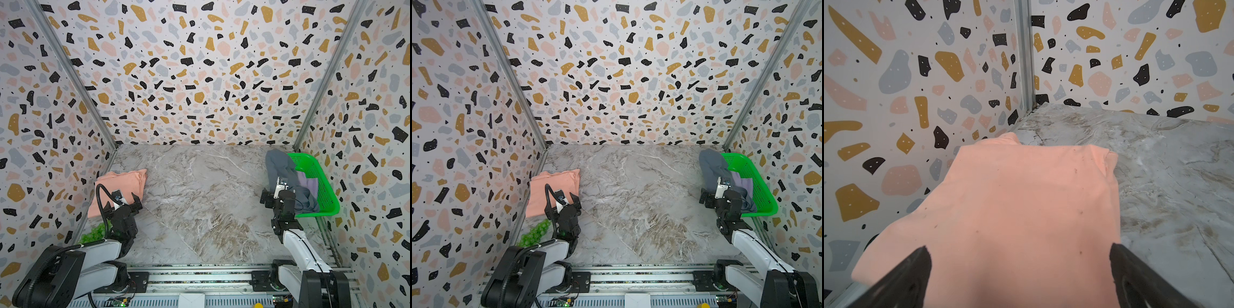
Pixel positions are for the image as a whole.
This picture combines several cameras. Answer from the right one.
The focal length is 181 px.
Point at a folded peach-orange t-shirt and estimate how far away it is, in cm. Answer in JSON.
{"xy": [1017, 203], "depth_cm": 19.2}
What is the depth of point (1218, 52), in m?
0.347
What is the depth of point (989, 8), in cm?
38.5
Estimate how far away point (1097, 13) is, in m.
0.402
